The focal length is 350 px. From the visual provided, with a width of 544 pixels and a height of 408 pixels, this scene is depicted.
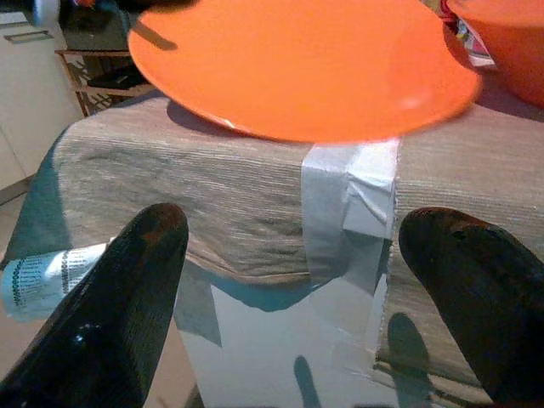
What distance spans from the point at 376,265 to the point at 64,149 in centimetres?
22.6

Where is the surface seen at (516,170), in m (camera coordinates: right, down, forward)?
(0.112, -0.014, 0.157)

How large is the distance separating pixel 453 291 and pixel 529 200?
0.288 ft

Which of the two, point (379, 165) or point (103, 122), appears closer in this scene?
point (379, 165)

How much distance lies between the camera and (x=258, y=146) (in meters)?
0.191

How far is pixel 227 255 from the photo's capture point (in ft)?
0.738

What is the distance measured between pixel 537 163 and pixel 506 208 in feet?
0.135

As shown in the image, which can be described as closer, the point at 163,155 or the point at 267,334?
the point at 163,155

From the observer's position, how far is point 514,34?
0.189m

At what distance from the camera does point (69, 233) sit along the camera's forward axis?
0.894ft

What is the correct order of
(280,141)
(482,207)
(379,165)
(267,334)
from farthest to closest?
(267,334) > (280,141) > (379,165) > (482,207)

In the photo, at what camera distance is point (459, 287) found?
7.7 cm

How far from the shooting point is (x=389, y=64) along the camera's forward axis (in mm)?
253

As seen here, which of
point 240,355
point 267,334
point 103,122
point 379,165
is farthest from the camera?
point 240,355

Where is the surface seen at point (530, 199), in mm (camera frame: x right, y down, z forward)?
(104, -1, 138)

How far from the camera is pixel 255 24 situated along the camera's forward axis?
267 millimetres

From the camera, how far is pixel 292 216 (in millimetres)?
190

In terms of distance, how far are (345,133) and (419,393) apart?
204 mm

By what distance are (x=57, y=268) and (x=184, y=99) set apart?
0.579ft

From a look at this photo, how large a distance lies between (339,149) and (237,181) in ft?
0.192

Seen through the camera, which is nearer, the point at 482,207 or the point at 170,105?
the point at 482,207

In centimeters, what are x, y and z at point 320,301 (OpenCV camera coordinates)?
(3.6, 7.5, 25.4)

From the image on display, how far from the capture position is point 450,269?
0.080m
